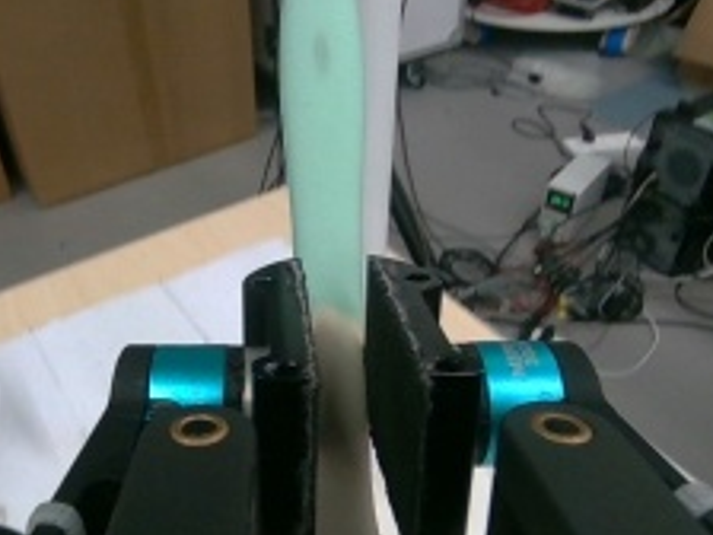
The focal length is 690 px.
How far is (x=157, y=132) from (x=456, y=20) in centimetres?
130.1

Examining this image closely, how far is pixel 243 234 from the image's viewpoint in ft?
2.433

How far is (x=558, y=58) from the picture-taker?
9.197ft

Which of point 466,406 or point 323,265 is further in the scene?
point 323,265

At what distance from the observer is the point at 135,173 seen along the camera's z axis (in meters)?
2.088

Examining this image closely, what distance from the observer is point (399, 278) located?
95 millimetres

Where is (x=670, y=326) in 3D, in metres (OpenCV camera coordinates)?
(0.692, 0.134, 1.647)

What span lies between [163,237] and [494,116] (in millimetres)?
1901

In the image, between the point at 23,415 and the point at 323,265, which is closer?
the point at 323,265

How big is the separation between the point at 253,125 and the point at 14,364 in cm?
180.9

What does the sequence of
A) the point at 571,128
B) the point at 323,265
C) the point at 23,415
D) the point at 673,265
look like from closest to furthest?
the point at 323,265 < the point at 23,415 < the point at 673,265 < the point at 571,128

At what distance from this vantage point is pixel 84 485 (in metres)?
0.063

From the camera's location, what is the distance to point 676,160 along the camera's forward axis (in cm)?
159.7

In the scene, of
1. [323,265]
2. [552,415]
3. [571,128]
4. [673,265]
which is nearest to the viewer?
[552,415]

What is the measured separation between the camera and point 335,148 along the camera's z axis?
0.111 metres

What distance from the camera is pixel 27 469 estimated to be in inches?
18.71

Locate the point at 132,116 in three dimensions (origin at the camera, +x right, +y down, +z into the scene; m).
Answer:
(-0.660, -0.445, 1.979)

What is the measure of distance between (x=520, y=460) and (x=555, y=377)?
0.057ft

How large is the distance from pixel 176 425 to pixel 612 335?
167.1 cm

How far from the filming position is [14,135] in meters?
1.797

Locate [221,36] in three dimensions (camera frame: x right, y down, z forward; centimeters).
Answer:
(-40.3, -68.3, 203.3)

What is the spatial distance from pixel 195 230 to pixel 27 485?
35.0 cm

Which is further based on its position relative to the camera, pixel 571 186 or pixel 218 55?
pixel 218 55
